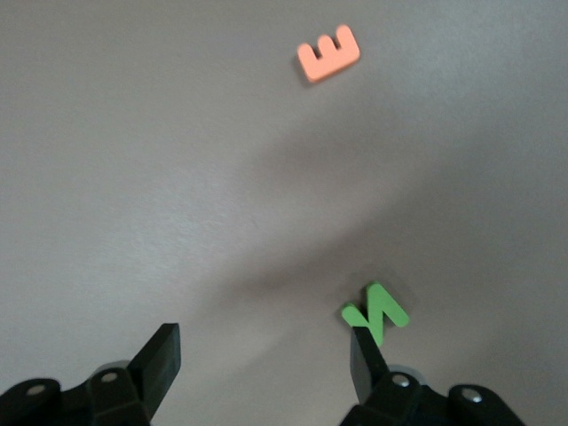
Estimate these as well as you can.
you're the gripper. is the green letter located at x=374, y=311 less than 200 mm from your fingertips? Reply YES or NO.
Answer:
YES
